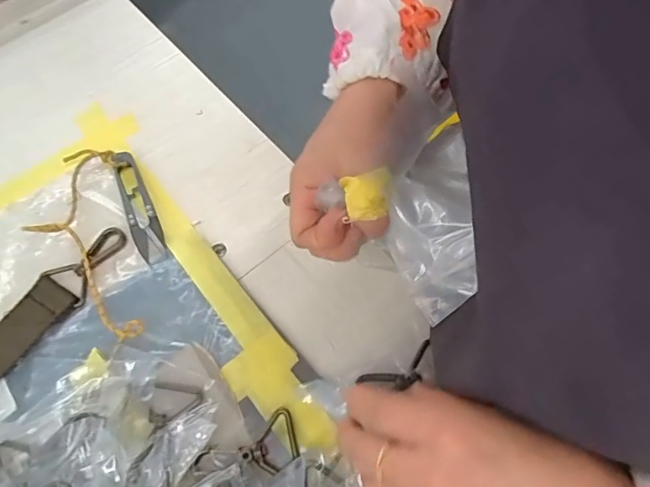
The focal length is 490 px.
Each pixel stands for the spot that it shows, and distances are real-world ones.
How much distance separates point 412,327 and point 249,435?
0.124 meters

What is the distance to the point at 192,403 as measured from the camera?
0.998 feet

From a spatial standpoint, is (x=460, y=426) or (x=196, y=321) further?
(x=196, y=321)

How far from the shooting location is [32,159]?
1.327 feet

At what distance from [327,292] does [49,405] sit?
18.8 cm

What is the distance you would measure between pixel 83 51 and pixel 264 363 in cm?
35.2

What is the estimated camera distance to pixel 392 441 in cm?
21.7

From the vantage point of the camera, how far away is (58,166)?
1.304 ft

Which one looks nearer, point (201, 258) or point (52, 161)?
point (201, 258)

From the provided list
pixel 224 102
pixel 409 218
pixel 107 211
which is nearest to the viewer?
pixel 409 218

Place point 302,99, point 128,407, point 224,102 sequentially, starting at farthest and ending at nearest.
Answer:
point 302,99 → point 224,102 → point 128,407

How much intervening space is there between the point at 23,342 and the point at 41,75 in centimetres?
25.6

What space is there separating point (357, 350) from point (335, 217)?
99 millimetres

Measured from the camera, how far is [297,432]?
0.296 metres

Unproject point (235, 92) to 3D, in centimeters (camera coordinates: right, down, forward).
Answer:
(-38.0, -64.1, 207.0)

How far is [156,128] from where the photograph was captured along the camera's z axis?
0.415 meters

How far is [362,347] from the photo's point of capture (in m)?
0.322

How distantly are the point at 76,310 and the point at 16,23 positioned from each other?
31.9 centimetres

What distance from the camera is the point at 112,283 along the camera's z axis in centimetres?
34.8

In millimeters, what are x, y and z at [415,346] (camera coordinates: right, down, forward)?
(59, 68, 320)

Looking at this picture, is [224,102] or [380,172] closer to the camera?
[380,172]

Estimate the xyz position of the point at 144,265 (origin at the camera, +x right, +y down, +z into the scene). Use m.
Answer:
(-0.130, 0.016, 0.352)

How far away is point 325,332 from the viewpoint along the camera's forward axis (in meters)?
0.331
